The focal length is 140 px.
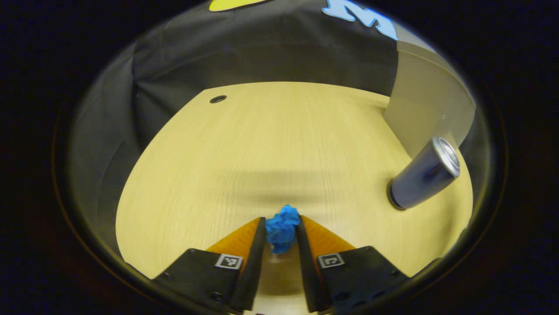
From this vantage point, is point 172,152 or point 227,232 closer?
point 227,232

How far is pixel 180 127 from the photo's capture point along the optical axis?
28.0 cm

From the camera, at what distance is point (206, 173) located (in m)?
0.194

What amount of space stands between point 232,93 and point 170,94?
0.416 m

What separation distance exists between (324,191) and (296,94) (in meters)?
0.325

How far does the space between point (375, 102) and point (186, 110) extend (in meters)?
0.627

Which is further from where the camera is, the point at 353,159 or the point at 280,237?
the point at 353,159

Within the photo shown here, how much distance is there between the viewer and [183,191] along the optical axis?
172 millimetres

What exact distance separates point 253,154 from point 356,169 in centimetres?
16.7

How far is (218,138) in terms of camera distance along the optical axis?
0.801 feet

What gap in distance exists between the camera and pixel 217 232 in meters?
0.137

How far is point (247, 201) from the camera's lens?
6.58 inches

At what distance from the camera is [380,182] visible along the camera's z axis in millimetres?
179

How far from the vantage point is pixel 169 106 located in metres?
0.517

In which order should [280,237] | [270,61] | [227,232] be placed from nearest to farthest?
1. [280,237]
2. [227,232]
3. [270,61]

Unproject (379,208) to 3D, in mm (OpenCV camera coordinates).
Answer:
(144, 75, 152)

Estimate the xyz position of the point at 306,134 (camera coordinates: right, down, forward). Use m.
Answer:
(0.050, -0.058, 0.248)
